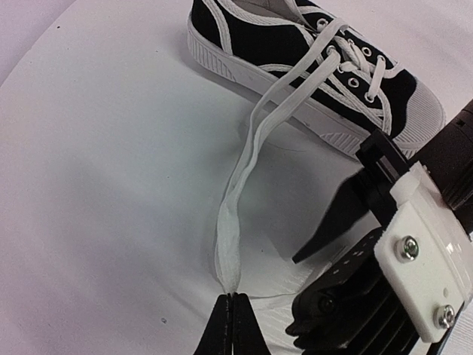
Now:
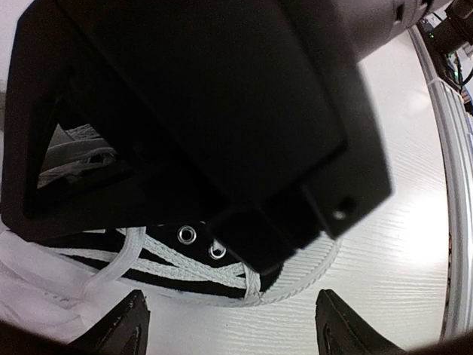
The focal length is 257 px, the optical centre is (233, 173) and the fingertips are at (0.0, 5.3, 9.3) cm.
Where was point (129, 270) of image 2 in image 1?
[318, 86]
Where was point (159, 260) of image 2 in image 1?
[335, 89]
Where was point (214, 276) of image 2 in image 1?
[365, 111]
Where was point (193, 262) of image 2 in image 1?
[355, 98]
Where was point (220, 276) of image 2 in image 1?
[368, 113]
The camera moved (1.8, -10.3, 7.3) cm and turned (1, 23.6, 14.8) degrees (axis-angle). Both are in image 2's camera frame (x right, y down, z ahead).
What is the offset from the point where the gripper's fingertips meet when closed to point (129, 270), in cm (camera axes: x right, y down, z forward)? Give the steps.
Same point in image 1: (318, 86)
Lens distortion: too large to triangulate
Depth: about 10.0 cm
Right of the camera: about -4.5 cm
Down from the camera: about 4.2 cm
Offset = (right, down, depth) - fingertips = (-4.5, 4.2, 10.0) - (0.0, 5.3, 9.3) = (-4.5, -1.1, 0.7) cm
Is that point where the fingertips would close? maybe
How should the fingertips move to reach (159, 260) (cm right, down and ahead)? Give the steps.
Same point in image 1: (335, 89)
Lens distortion: too large to triangulate
Depth: about 10.3 cm
Right of the camera: about -3.2 cm
Down from the camera: about 3.8 cm
Offset = (right, down, depth) - fingertips = (-3.2, 3.8, 10.3) - (0.0, 5.3, 9.3) = (-3.2, -1.5, 1.0) cm
Is that point where the fingertips would close? no
